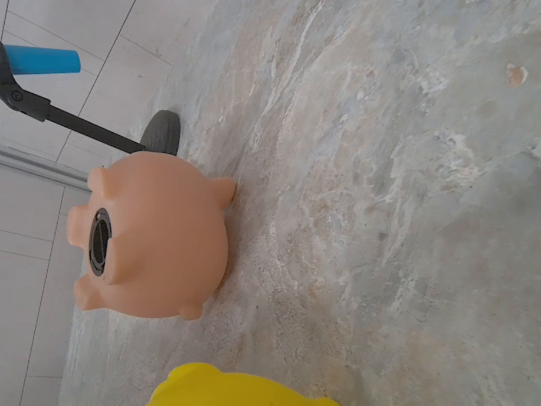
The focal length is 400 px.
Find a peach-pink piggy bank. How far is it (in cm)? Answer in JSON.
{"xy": [147, 231], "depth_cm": 25.8}
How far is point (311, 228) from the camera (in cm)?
25.4
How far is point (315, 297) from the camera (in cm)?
23.7
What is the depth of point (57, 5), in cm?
52.1
